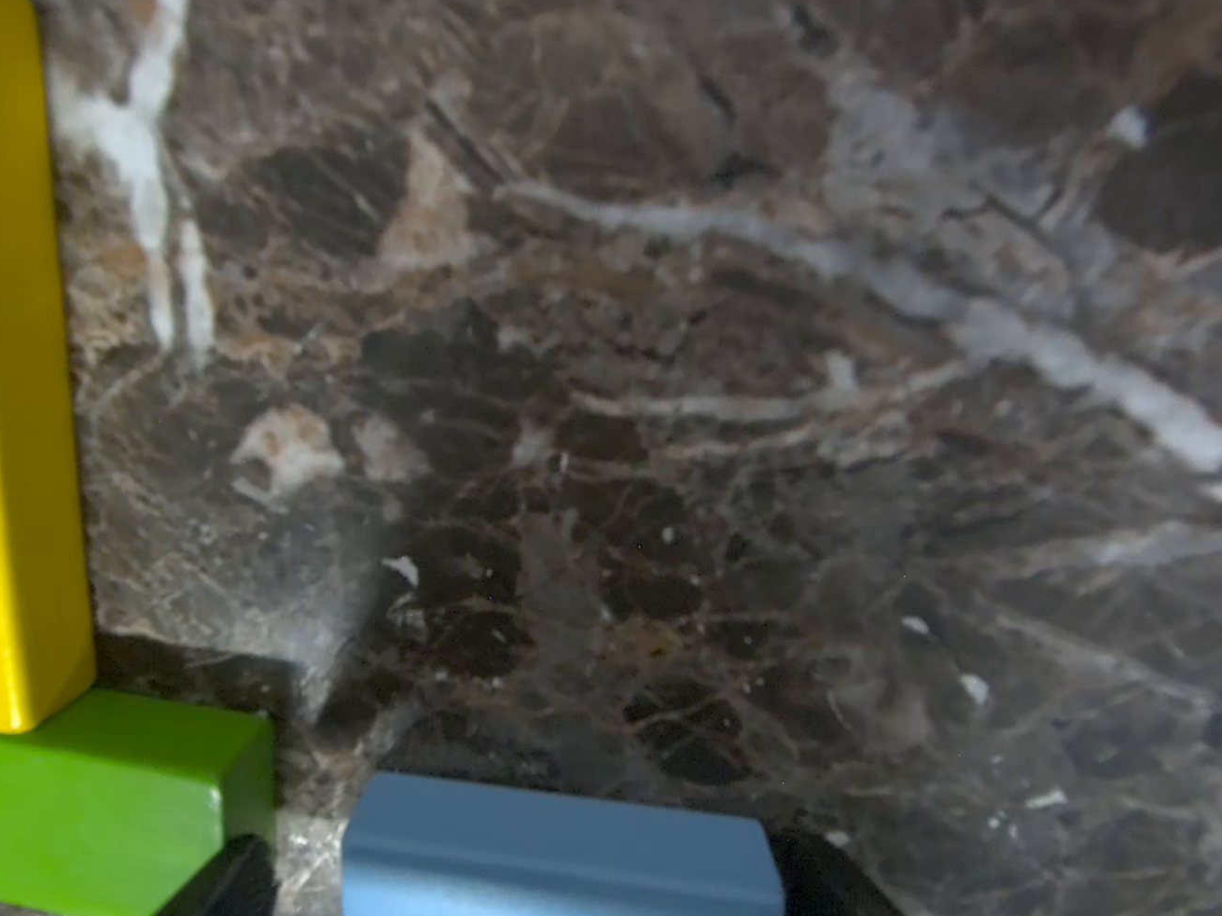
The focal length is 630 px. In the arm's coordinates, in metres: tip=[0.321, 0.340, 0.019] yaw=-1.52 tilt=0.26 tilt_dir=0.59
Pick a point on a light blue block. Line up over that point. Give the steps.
Light blue block: at (556, 909)
Where the gripper would land: (527, 858)
Offset right in the image ≈ 0.006 m
Offset up in the image ≈ 0.007 m (as if seen from straight overhead; perspective puts the point's pixel below the landing spot)
Image right, in the arm's axes = (cos(yaw), sin(yaw)) = (cos(-1.52), sin(-1.52)) = (0.051, -0.999)
Image up, in the arm's axes = (-sin(yaw), cos(yaw)) = (0.999, 0.051)
Move = offset right × image right + offset up × image up = 0.006 × (0.051, -0.999) + 0.007 × (0.999, 0.051) = (0.007, -0.006) m
Goal = tip + move = (0.321, 0.340) + (0.007, -0.006) = (0.328, 0.334) m
Length of the move = √(0.007² + (-0.006)²) = 0.009 m
Lined up before the move (within 0.02 m)? 0.009 < 0.02, so yes
